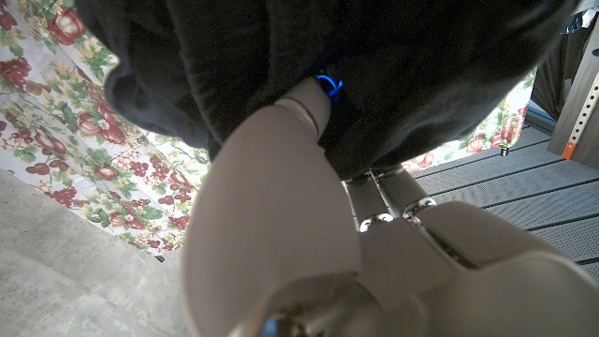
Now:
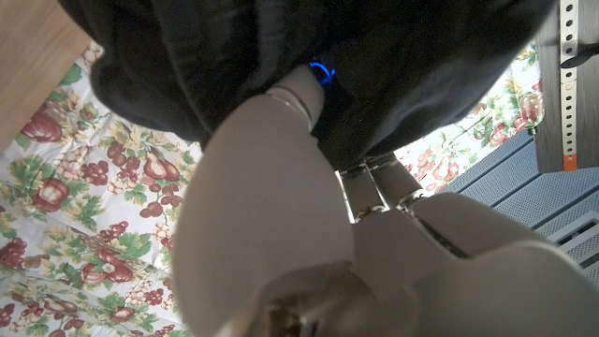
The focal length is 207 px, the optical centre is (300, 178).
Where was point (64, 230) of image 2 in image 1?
[71, 74]
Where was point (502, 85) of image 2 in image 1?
hidden
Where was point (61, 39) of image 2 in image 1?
out of view
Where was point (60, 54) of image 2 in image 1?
out of view
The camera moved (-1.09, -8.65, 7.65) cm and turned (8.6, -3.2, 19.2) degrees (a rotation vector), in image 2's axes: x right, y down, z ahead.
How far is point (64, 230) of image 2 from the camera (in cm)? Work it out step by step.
Match in image 1: (71, 74)
Lens distortion: small, but non-square pixels can throw off triangulation
Depth ≈ 55.6 cm
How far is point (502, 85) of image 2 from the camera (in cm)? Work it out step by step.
Match in image 1: hidden, so can't triangulate
Depth ≈ 56.8 cm
